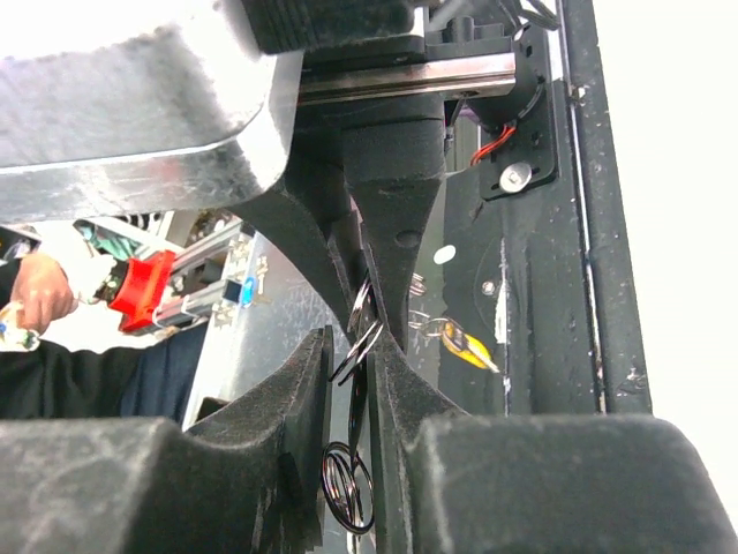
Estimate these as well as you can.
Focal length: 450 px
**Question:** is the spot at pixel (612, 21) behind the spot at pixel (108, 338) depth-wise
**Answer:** no

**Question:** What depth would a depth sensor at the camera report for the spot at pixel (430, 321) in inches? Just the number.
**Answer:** 16.0

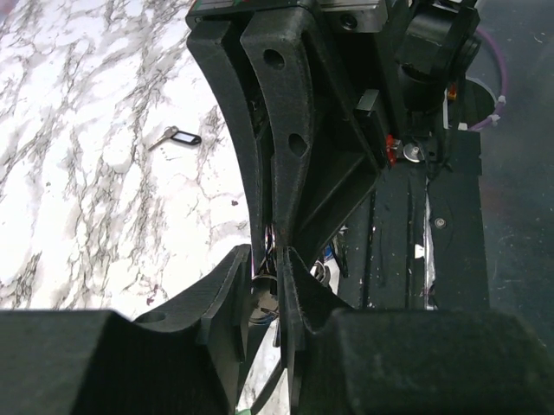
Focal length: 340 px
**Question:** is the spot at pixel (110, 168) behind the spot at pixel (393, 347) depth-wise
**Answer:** yes

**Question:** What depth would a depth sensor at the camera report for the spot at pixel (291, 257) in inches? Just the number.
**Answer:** 5.0

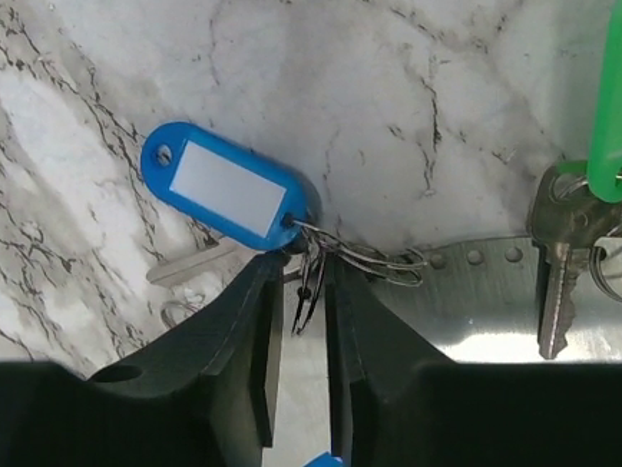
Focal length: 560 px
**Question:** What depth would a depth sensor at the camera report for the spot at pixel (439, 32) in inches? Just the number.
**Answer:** 5.0

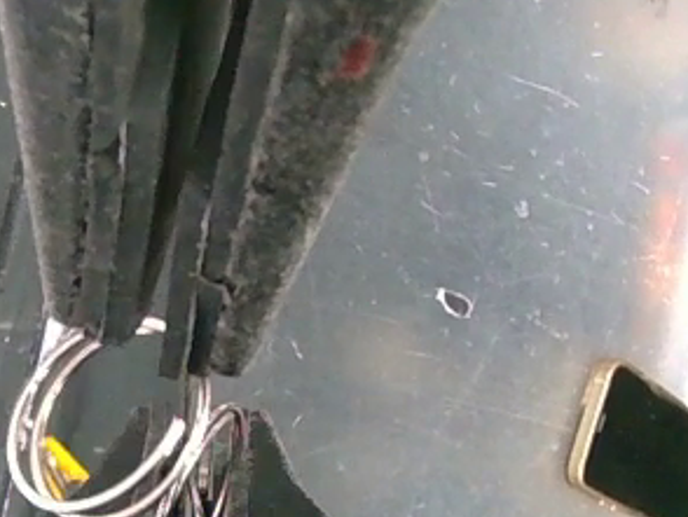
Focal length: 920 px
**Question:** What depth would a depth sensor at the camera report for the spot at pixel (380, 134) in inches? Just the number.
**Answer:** 15.2

